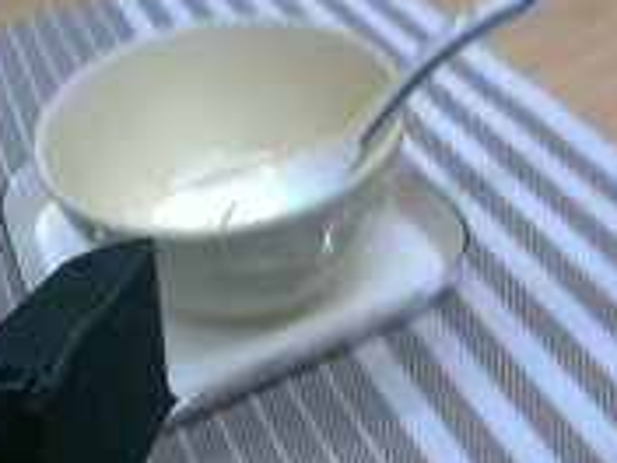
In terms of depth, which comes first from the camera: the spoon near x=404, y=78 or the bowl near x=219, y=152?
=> the spoon
